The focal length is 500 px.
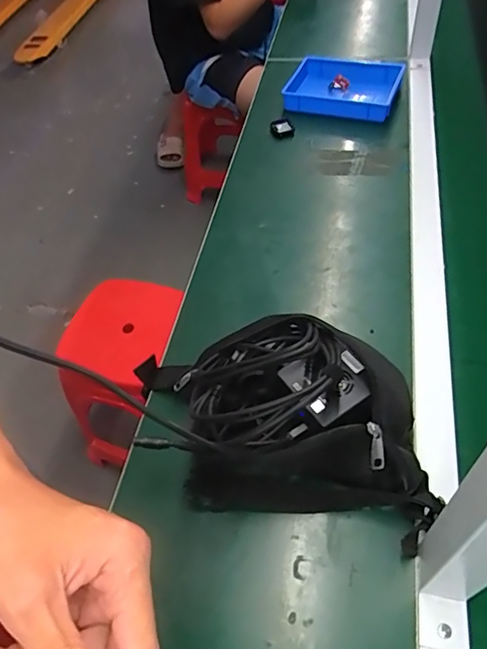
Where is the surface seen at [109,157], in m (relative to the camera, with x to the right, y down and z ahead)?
(-0.554, -0.689, 2.059)

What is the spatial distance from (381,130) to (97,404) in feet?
2.45

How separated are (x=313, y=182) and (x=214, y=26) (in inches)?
29.76

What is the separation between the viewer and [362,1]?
1200 millimetres

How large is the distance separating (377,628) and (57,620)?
30.7cm

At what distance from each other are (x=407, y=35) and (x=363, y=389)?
3.168ft

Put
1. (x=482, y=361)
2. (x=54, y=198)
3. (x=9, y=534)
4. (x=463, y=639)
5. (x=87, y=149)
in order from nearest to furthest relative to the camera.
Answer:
(x=9, y=534) → (x=463, y=639) → (x=482, y=361) → (x=54, y=198) → (x=87, y=149)

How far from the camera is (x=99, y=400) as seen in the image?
100.9 centimetres

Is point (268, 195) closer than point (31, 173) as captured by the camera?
Yes

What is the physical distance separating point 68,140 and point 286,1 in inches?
47.85

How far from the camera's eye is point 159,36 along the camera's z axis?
147.6 centimetres

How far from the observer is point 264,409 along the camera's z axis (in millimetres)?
432

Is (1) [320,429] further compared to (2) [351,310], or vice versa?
(2) [351,310]

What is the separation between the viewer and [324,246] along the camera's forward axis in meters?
0.71

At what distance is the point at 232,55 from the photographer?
131.8 centimetres

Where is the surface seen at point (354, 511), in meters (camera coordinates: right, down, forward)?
(0.107, 0.179, 0.478)

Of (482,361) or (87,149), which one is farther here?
(87,149)

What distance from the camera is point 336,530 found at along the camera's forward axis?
46.9 centimetres

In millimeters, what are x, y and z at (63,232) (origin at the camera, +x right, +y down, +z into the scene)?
(-663, -337, 1834)

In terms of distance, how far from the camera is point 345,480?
46.6cm

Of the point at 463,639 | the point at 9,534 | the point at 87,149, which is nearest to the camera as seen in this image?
the point at 9,534

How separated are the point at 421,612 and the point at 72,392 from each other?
30.67 inches

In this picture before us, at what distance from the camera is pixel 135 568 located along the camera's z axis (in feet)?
0.75
